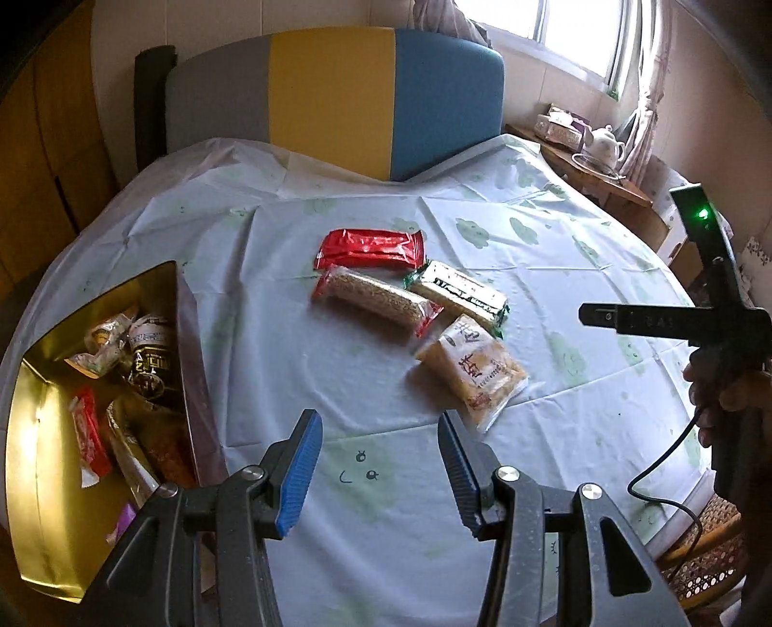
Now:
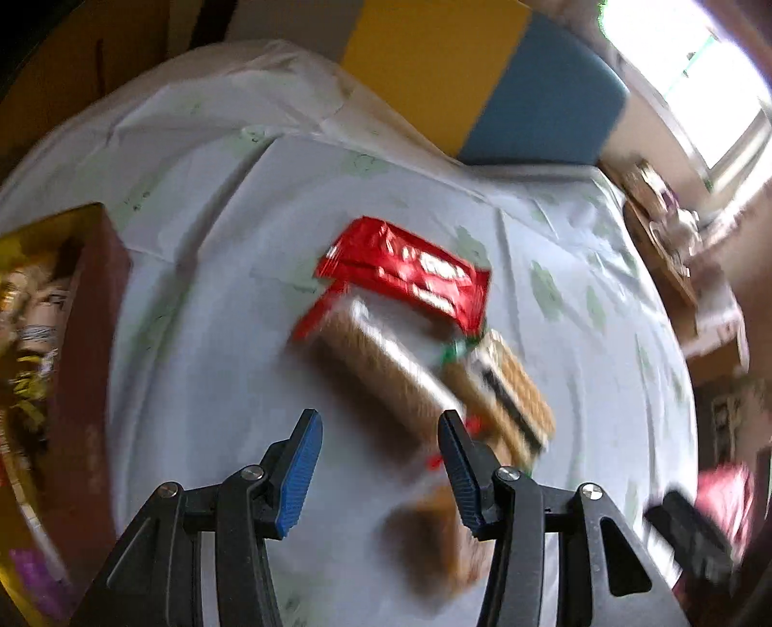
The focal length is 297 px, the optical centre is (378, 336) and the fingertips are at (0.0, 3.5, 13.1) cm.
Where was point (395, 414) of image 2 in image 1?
[389, 318]
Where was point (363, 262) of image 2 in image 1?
[339, 252]
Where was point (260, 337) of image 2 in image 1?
[293, 307]
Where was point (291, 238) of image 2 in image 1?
[292, 257]
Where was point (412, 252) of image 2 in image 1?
[366, 238]
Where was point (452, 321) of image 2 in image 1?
[405, 263]
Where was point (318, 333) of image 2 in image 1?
[327, 294]
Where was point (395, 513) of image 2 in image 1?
[410, 374]
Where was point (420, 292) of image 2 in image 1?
[378, 255]
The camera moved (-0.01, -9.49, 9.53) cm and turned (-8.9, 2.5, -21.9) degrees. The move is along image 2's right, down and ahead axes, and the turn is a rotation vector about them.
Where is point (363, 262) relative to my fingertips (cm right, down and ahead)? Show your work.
In image 1: (339, 252)
Lens distortion: small
Corrected for the turn = (339, 252) rotated by (8.9, -2.5, 21.9) degrees = (369, 188)
Disparity in y = 188 - 262 = -74 px
Pixels from centre = 188 - 336 = -148 px
Depth = (focal length * move down - pixels from centre * move ahead) / disparity = (297 * (-9.49) - (-148) * 9.53) / (-74) = (-2818.53 - (-1410.44)) / (-74) = -1408.09 / (-74) = 19.0 cm
Right of the camera = (x - centre x) * depth / focal length = (363 - 378) * 19.0 / 297 = -1.0 cm
Down from the camera = (y - centre y) * depth / focal length = (262 - 336) * 19.0 / 297 = -4.7 cm
Offset = (right, down, depth) - fingertips = (-1.0, -4.7, 19.0) - (0.0, 3.5, 13.1) = (-1.0, -8.2, 5.9) cm
If I closed now, would that point be between the fingertips? no
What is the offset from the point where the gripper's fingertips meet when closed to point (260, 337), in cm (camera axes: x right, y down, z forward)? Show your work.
In image 1: (293, 307)
Lens distortion: small
Corrected for the turn = (293, 307) rotated by (8.9, -2.5, 21.9) degrees = (303, 226)
Disparity in y = 226 - 337 = -111 px
Pixels from centre = 226 - 336 = -110 px
Depth = (focal length * move down - pixels from centre * move ahead) / disparity = (297 * (-9.49) - (-110) * 9.53) / (-111) = (-2818.53 - (-1048.3)) / (-111) = -1770.23 / (-111) = 15.9 cm
Right of the camera ≈ -6.7 cm
Down from the camera ≈ 0.1 cm
Offset = (right, down, depth) - fingertips = (-6.7, 0.1, 15.9) - (0.0, 3.5, 13.1) = (-6.7, -3.4, 2.8) cm
If I closed now, would that point be between the fingertips? no
